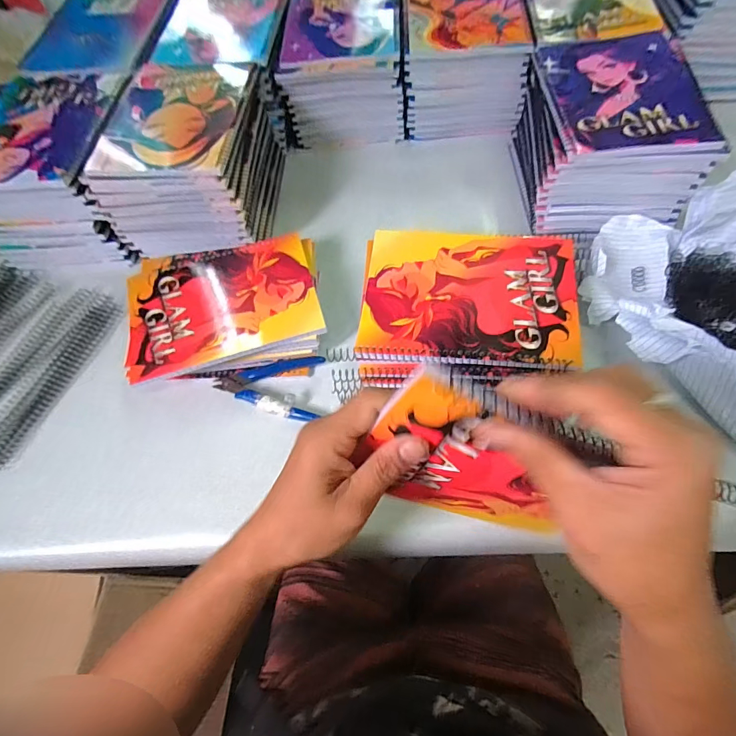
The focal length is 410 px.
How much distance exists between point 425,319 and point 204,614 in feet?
0.915

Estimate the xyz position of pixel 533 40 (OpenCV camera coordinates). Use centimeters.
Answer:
(19.8, -38.2, 49.8)

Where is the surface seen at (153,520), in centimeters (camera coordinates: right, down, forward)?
(-20.0, 14.6, 39.0)

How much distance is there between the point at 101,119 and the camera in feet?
1.681

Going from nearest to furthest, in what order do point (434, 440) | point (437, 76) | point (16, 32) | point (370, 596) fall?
point (434, 440)
point (370, 596)
point (437, 76)
point (16, 32)

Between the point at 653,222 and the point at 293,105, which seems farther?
the point at 293,105

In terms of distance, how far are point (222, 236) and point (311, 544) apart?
39.9 centimetres

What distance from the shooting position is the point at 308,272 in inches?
18.29

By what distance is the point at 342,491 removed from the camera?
0.734ft

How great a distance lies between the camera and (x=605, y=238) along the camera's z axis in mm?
445

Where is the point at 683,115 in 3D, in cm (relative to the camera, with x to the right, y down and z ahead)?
(31.2, -24.6, 39.7)

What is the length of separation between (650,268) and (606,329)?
0.274ft

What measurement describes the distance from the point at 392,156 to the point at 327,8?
199 mm

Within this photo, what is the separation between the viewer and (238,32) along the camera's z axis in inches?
22.74

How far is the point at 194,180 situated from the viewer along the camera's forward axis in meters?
0.459

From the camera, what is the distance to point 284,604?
0.468m

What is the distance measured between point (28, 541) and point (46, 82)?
1.786ft

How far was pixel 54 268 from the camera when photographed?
558 millimetres

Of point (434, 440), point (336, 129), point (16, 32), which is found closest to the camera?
point (434, 440)

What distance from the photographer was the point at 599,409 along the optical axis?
0.152 meters

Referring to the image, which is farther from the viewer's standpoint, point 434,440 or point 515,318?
point 515,318

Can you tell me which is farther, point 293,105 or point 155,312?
point 293,105

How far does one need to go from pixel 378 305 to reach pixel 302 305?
0.311 ft
